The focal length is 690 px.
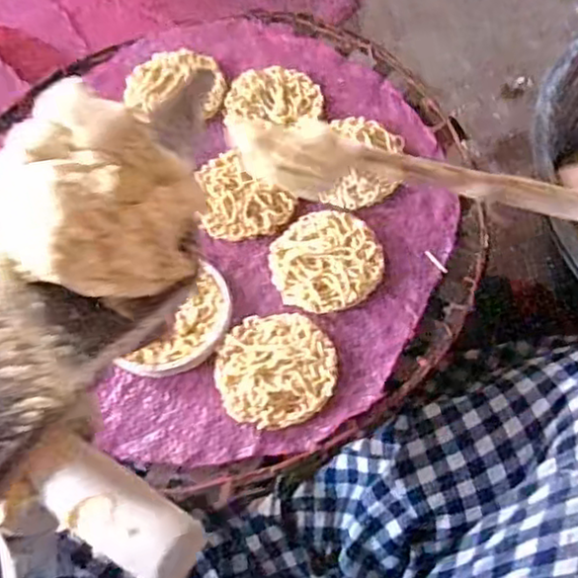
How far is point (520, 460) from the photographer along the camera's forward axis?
1.513 feet

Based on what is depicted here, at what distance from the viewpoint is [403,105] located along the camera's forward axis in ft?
1.761

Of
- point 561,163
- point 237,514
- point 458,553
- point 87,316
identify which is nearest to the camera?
point 87,316

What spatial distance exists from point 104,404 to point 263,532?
6.25 inches

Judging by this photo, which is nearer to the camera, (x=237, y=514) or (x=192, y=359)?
(x=192, y=359)

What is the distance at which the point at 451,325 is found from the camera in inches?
18.26

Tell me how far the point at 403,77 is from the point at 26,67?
50.6cm

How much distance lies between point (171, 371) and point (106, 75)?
26.2 centimetres

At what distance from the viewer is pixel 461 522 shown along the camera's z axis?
0.474m

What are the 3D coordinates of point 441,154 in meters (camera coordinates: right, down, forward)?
(0.118, -0.103, 0.517)

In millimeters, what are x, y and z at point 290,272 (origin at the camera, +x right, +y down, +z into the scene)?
(4, -12, 485)

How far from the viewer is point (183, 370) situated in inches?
18.36

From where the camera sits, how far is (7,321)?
0.704 feet

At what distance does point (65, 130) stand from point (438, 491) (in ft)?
1.150

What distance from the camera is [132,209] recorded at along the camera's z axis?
0.769ft

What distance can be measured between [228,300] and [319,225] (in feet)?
0.273

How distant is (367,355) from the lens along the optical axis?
45.9 cm

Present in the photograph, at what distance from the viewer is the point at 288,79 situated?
0.553 meters

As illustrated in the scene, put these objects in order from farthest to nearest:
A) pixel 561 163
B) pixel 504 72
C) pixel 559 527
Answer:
pixel 504 72 → pixel 561 163 → pixel 559 527

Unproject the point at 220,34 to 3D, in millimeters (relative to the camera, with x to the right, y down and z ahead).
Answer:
(-54, -213, 577)

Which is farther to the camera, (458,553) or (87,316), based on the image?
(458,553)

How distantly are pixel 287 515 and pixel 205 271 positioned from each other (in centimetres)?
20.6

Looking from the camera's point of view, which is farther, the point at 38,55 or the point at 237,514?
the point at 38,55
